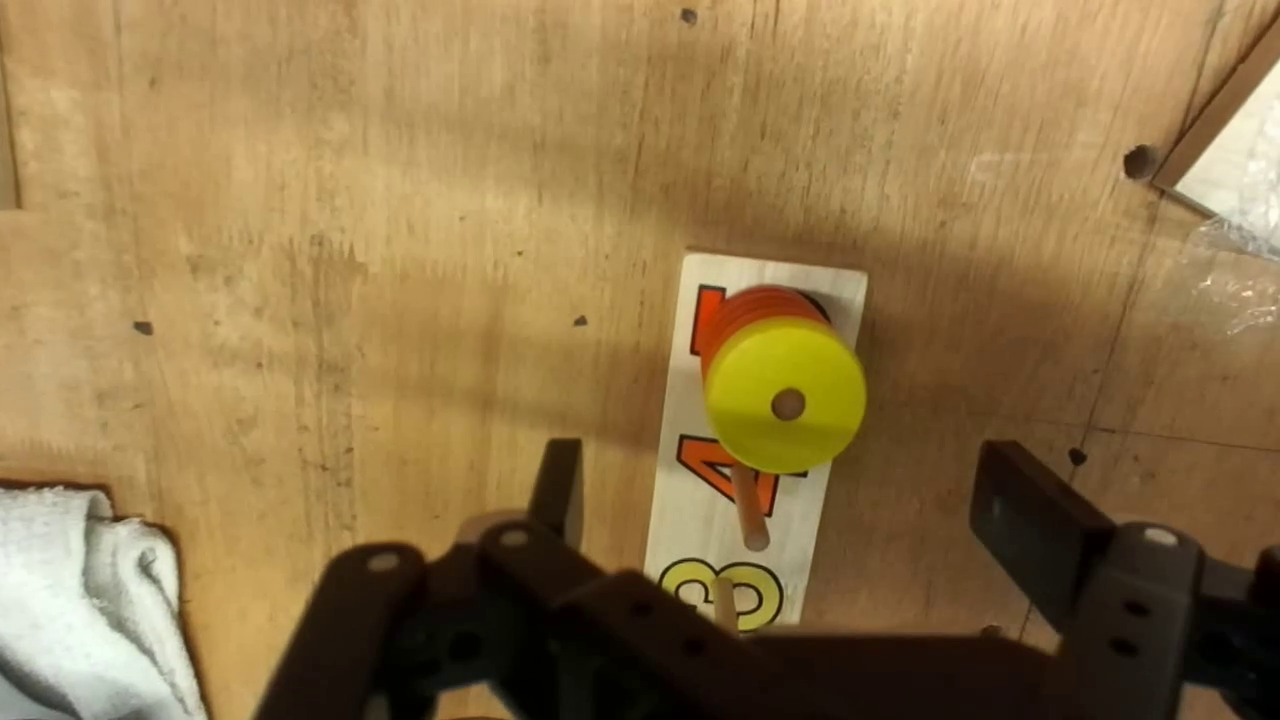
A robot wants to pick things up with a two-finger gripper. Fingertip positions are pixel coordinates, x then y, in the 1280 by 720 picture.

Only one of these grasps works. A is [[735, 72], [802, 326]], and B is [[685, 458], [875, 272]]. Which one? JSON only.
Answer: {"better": "B", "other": "finger_hits_object"}

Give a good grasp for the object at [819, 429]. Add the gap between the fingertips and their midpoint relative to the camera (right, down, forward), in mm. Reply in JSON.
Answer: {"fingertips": [[668, 401], [878, 327]], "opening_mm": 60, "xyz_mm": [35, 0, 199]}

